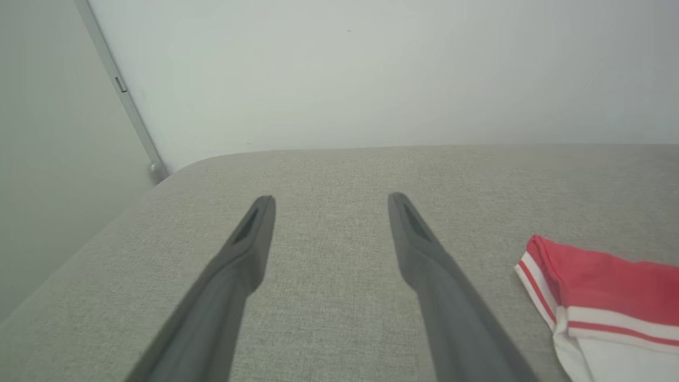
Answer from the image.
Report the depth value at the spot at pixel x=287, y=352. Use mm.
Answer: Approximately 191 mm
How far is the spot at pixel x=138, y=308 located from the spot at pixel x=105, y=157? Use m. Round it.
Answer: Approximately 0.61 m
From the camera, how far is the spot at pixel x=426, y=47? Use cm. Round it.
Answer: Approximately 53 cm
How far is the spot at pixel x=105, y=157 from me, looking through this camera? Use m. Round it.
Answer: Approximately 0.67 m
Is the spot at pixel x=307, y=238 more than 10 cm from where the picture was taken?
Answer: Yep
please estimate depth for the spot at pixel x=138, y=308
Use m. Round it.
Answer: Approximately 0.24 m
